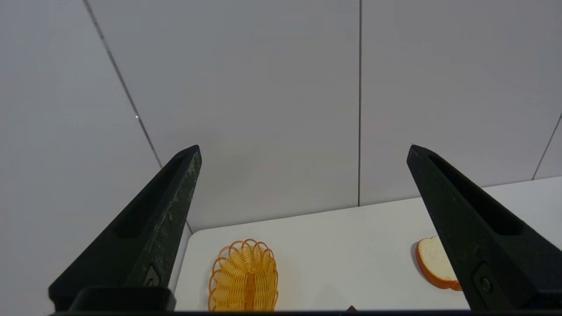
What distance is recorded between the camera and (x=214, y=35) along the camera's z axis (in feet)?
1.43

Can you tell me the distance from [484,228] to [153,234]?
0.09 metres

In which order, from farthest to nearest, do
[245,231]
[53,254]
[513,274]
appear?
1. [245,231]
2. [53,254]
3. [513,274]

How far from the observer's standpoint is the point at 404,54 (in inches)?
18.30

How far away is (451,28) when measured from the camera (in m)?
0.45

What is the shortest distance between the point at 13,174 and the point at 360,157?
53.2 cm

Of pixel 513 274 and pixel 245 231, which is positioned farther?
pixel 245 231

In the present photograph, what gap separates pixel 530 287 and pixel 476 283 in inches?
0.76

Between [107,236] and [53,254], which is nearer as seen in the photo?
[107,236]

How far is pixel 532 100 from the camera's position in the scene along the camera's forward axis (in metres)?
0.53

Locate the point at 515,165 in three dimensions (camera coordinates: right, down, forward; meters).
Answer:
(0.510, 0.013, 0.608)

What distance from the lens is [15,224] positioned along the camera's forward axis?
298mm

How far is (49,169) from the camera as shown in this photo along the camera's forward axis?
0.34m

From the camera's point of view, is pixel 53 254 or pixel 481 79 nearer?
pixel 53 254

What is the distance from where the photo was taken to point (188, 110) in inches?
19.81

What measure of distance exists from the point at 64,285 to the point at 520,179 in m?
0.83

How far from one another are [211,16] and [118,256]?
429 millimetres

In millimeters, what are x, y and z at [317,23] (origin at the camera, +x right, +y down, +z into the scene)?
(57, -209, 431)

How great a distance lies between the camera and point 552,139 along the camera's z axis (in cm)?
58.3

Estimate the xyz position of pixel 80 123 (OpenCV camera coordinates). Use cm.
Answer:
(-28.0, -5.1, 39.2)

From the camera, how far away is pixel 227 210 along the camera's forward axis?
0.65 metres

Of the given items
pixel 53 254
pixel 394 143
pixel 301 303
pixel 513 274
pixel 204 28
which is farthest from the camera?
pixel 394 143

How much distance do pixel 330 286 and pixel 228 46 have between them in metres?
0.44
